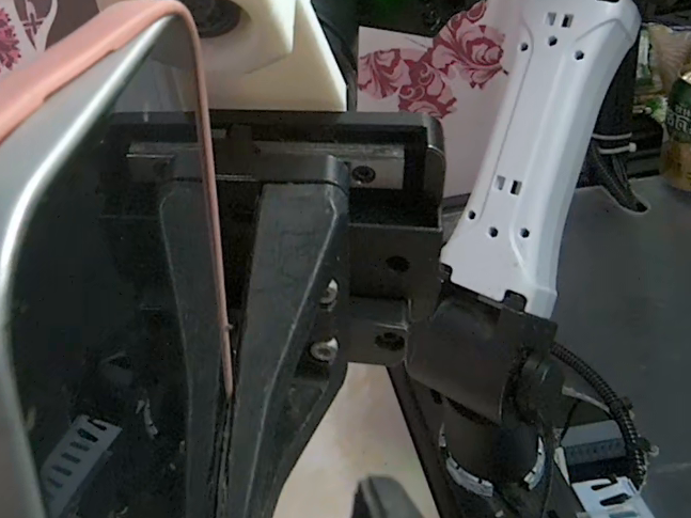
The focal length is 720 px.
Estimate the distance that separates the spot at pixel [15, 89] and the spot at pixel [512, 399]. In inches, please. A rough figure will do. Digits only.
18

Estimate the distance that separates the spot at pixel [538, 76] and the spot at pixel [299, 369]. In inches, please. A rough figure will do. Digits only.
13

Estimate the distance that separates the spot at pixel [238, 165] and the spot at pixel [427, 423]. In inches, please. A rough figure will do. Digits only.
18

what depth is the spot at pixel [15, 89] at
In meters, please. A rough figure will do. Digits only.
0.07

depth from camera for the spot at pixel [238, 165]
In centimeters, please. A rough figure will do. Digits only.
17

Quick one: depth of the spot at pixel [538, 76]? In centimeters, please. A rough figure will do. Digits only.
47

